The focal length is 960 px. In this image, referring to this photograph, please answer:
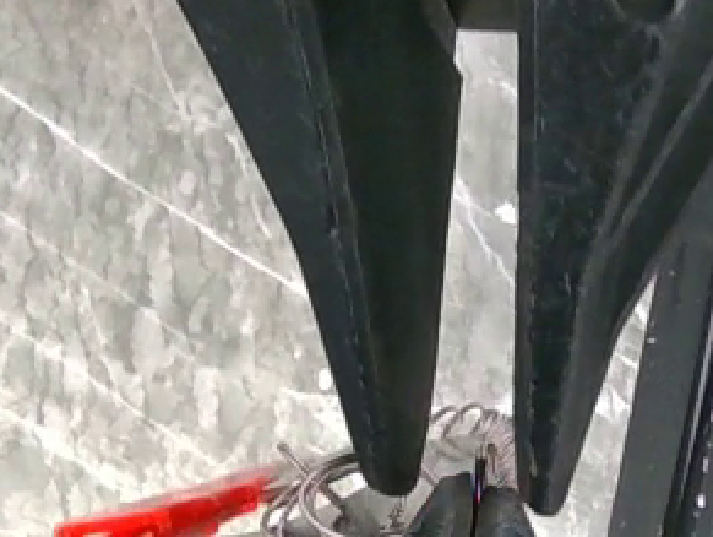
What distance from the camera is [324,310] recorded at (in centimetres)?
13.1

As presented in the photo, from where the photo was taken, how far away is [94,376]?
0.41 meters

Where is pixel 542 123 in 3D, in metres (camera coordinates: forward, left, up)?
(0.105, -0.020, 0.016)

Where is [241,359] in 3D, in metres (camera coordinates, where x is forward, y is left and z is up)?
(0.408, 0.046, -0.038)

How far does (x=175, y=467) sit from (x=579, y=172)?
32.3cm

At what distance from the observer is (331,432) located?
15.92 inches

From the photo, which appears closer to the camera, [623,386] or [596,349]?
[596,349]

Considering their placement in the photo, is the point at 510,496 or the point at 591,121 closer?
the point at 591,121

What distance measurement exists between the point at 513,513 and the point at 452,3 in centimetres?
8.4

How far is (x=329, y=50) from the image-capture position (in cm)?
11.5

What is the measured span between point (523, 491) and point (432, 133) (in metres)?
0.06

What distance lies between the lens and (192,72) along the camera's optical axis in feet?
1.40

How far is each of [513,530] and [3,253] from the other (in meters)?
0.34

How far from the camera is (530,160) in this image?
10.8cm

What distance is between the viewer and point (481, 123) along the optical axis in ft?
1.41

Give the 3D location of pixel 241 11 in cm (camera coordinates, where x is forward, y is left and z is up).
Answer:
(11.4, 1.2, 2.8)

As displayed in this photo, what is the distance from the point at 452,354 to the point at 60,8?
212 millimetres

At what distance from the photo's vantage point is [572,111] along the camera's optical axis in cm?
10.3

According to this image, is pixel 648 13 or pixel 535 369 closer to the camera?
pixel 648 13

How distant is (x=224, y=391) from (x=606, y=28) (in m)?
0.33

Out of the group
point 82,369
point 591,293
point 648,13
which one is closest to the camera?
point 648,13

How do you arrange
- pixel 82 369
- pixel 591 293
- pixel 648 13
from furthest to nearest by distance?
1. pixel 82 369
2. pixel 591 293
3. pixel 648 13

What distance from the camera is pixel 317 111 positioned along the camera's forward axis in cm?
11.7
